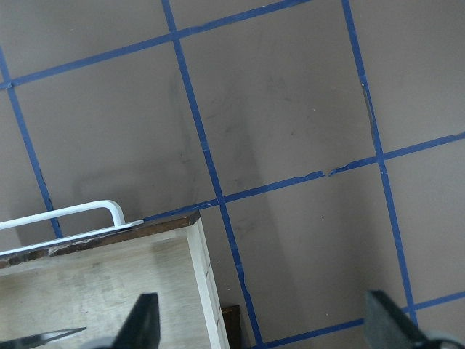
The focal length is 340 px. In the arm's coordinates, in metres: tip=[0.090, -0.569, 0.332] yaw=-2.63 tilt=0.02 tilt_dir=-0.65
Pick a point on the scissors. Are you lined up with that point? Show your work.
Scissors: at (46, 336)
Going straight down, the gripper lands at: (245, 198)
Offset right in the picture ≈ -0.185 m
Offset up in the picture ≈ -0.092 m
Picture right, in the arm's axes = (cos(yaw), sin(yaw)) = (cos(-2.63), sin(-2.63)) = (-0.872, -0.490)
Picture up, in the arm's axes = (-sin(yaw), cos(yaw)) = (0.490, -0.872)
Move = offset right * picture right + offset up * picture up = -0.185 * (-0.872, -0.490) + (-0.092) * (0.490, -0.872) = (0.116, 0.171) m
Goal = tip + move = (0.090, -0.569) + (0.116, 0.171) = (0.206, -0.398) m
Length of the move = sqrt(0.116^2 + 0.171^2) = 0.207 m
Lined up (within 0.02 m)? 0.207 >= 0.02, so no
